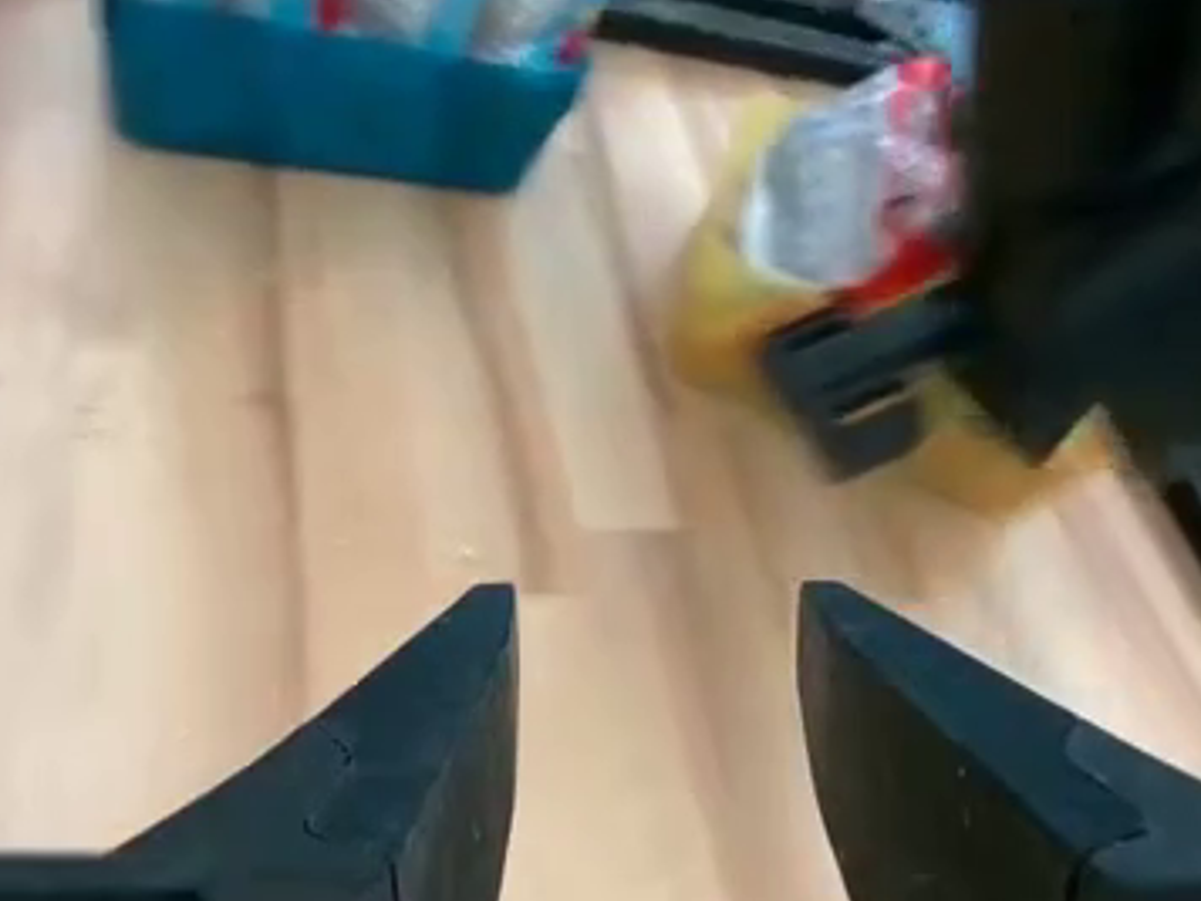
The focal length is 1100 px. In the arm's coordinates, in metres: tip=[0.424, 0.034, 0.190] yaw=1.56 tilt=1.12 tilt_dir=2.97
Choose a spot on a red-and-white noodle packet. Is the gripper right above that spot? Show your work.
Red-and-white noodle packet: pixel (878, 146)
Going straight down, the gripper lands: below the picture
Gap right in the picture ~ 0.129 m
Gap up in the picture ~ 0.266 m
Picture right, in the arm's axes = (cos(yaw), sin(yaw)) = (cos(1.56), sin(1.56)) = (0.011, 1.000)
Picture up, in the arm's axes = (-sin(yaw), cos(yaw)) = (-1.000, 0.011)
Move = gap right * picture right + gap up * picture up = 0.129 * (0.011, 1.000) + 0.266 * (-1.000, 0.011) = (-0.265, 0.132) m
Goal = tip + move = (0.424, 0.034) + (-0.265, 0.132) = (0.159, 0.166) m
Length of the move = sqrt((-0.265)**2 + 0.132**2) = 0.296 m
Lined up (within 0.02 m)? 0.296 >= 0.02, so no
